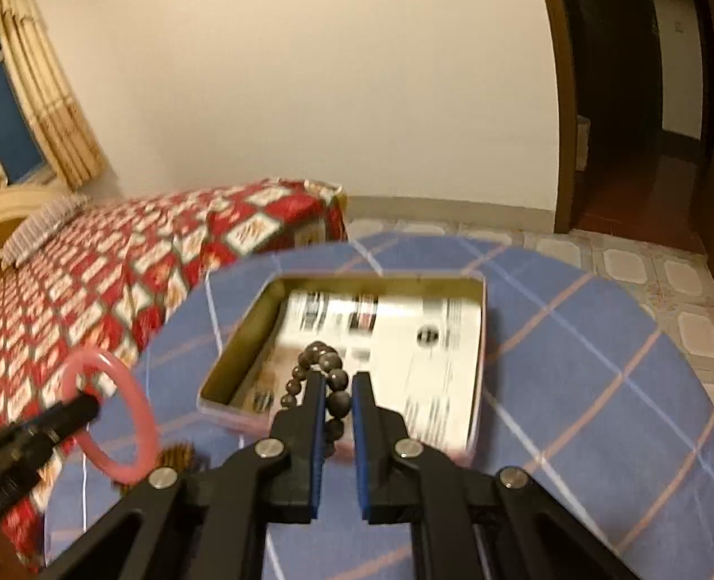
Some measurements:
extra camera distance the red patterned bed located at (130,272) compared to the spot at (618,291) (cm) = 26.2
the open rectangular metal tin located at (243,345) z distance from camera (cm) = 28.8
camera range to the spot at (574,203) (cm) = 138.4
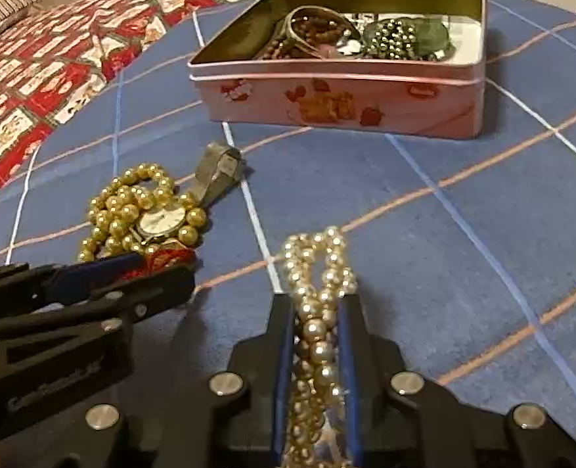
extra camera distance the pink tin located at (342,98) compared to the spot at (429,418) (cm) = 16.1
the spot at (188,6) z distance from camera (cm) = 48.3
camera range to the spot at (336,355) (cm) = 10.8
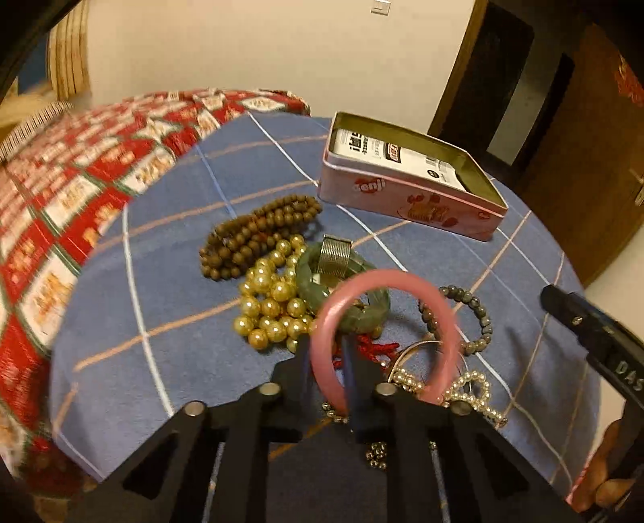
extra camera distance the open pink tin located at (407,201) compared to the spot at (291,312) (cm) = 7.5
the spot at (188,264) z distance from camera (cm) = 15.1
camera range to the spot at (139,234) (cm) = 15.2
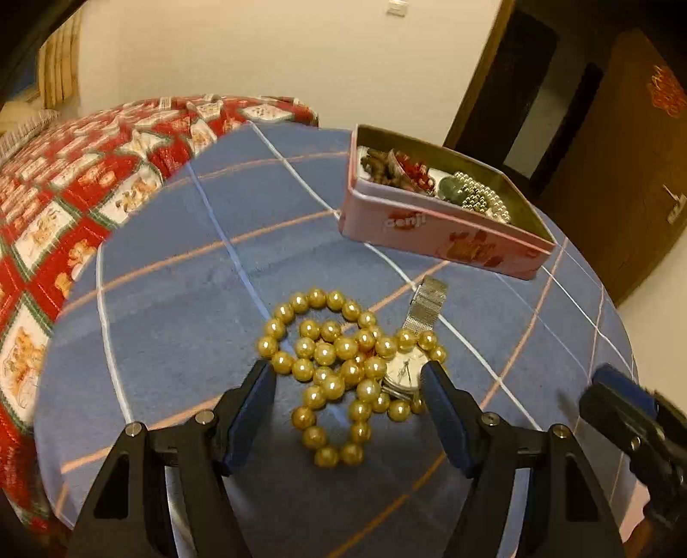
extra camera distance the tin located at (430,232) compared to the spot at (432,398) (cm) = 8.4
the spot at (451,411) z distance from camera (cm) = 7.9
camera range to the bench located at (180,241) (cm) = 14.8
